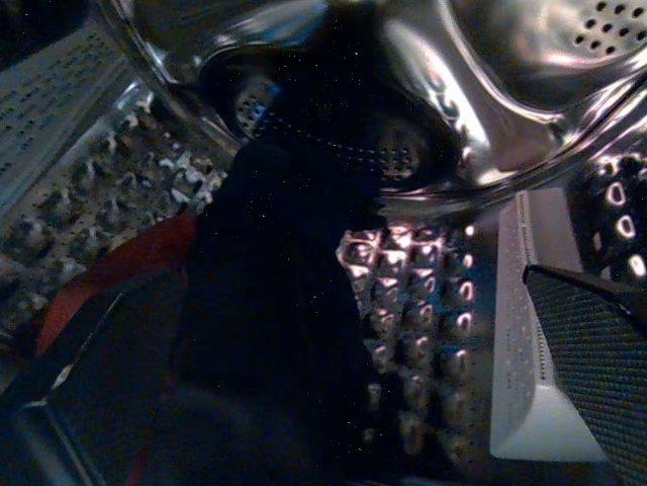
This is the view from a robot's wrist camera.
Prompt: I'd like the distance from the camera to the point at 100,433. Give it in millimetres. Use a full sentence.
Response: In this image, the depth of the point at 100,433 is roughly 66mm.

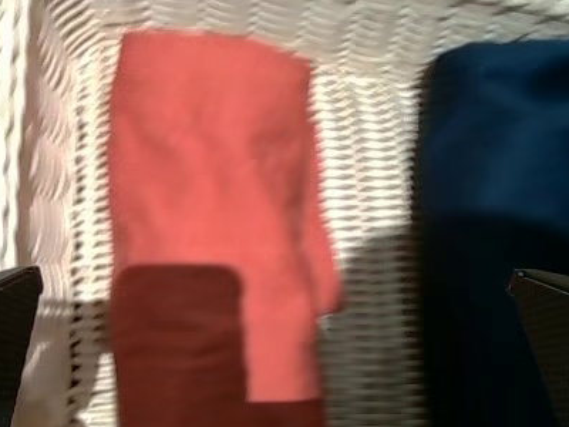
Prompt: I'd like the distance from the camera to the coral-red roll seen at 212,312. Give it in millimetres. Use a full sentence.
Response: In this image, the depth of the coral-red roll seen at 212,312 is roughly 202mm.

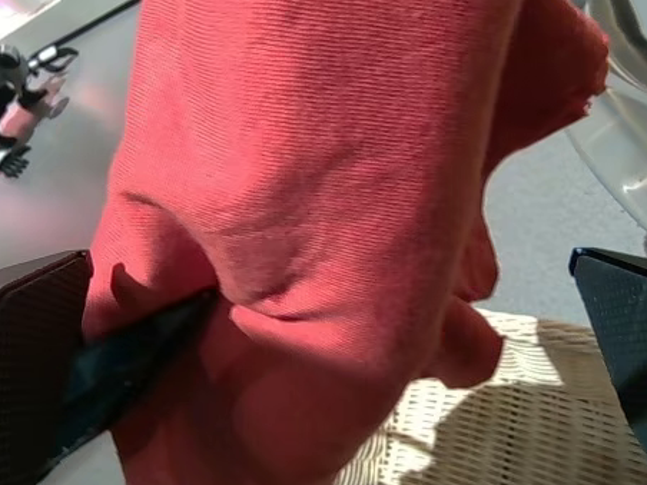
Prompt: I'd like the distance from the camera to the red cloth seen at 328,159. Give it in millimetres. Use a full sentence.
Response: In this image, the depth of the red cloth seen at 328,159 is roughly 78mm.

